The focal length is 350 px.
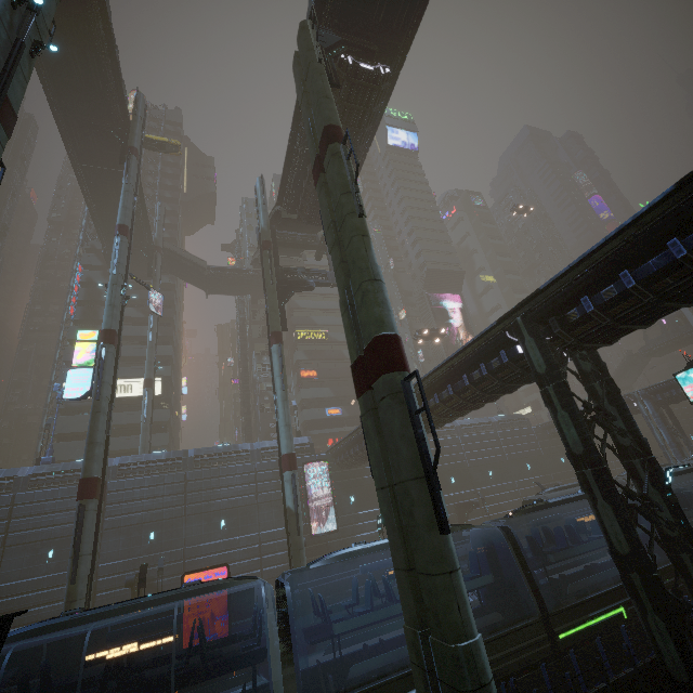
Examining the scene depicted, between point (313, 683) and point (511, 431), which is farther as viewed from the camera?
point (511, 431)

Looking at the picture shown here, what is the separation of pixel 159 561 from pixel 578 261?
1185 inches

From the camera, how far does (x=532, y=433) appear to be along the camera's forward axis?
4600 cm

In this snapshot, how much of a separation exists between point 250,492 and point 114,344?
17.8 meters

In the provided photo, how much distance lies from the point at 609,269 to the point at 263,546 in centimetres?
3184

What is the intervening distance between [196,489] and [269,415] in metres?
16.9

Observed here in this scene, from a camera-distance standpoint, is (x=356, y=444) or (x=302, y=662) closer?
(x=302, y=662)

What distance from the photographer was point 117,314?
75.3 ft

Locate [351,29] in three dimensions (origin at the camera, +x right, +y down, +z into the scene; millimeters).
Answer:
(262, -17024, 18625)

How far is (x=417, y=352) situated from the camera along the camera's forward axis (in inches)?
2346

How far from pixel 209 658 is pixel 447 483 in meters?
34.6

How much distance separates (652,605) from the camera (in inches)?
390

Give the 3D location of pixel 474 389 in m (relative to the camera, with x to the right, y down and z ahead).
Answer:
(6.21, 2.07, 16.78)

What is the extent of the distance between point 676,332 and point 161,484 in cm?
7149

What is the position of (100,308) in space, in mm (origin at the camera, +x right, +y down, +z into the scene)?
(-33236, -5186, 46750)

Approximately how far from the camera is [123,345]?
149ft

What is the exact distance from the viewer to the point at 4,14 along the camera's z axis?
34.4ft

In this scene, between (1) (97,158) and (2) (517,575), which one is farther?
(1) (97,158)

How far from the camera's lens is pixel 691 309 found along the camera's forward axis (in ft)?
165

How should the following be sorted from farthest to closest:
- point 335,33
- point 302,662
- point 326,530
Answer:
point 326,530 > point 335,33 > point 302,662

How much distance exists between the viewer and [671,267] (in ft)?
31.6

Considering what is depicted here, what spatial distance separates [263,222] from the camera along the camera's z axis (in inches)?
1211

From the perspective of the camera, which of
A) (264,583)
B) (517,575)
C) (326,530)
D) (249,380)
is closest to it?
(517,575)
